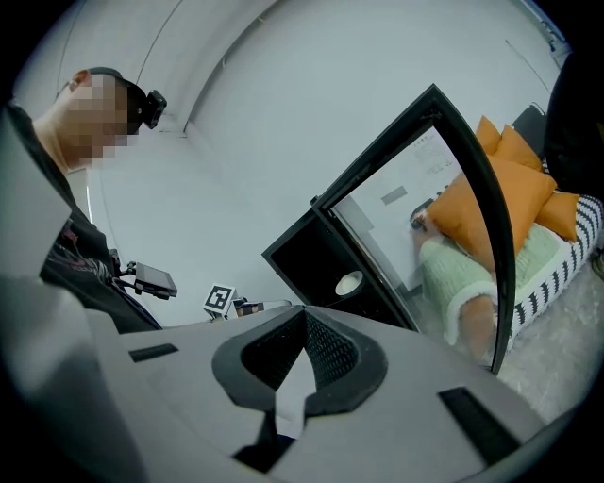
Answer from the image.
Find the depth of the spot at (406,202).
~24.5 centimetres.
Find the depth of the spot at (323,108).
~75.4 centimetres.
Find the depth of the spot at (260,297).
~87.4 centimetres.
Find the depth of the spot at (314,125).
~81.4 centimetres.
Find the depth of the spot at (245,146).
~103.7 centimetres.
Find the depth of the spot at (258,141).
~98.9 centimetres.
